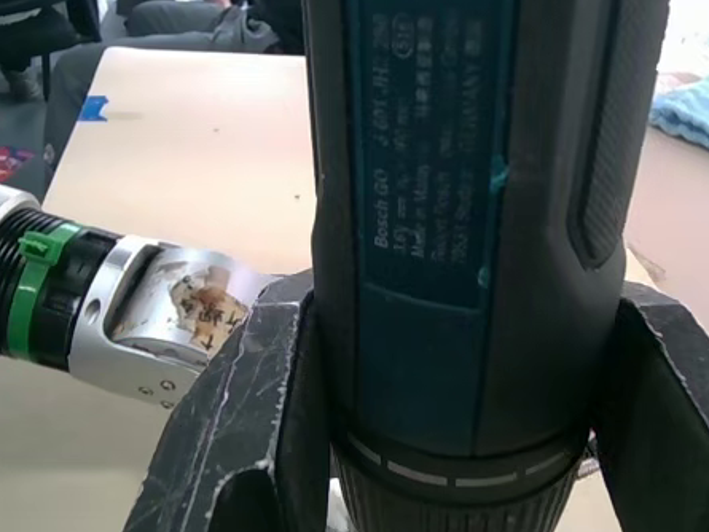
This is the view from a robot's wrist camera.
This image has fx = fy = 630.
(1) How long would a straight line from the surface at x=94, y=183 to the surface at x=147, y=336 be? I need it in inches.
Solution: 9
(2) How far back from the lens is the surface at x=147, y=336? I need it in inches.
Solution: 9
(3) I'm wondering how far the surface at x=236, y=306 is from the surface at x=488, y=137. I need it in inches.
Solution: 7
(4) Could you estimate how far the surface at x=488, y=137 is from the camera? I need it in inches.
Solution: 2
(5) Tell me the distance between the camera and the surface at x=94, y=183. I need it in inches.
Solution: 16
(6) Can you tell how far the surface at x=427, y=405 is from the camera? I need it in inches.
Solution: 3
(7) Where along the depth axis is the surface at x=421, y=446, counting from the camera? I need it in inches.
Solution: 3
